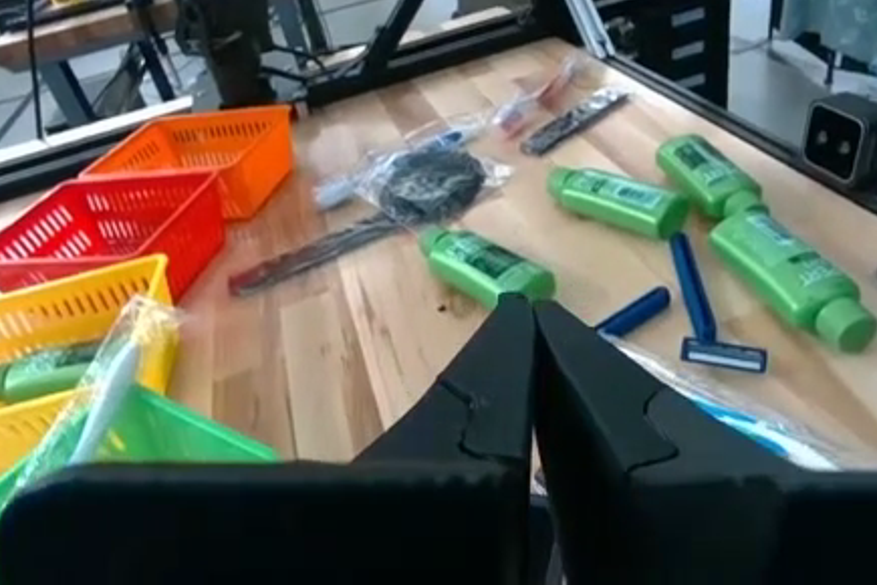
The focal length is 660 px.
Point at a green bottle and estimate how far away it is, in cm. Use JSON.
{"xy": [795, 279], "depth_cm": 33.1}
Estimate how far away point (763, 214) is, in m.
0.379
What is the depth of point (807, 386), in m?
0.305
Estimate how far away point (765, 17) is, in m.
2.832
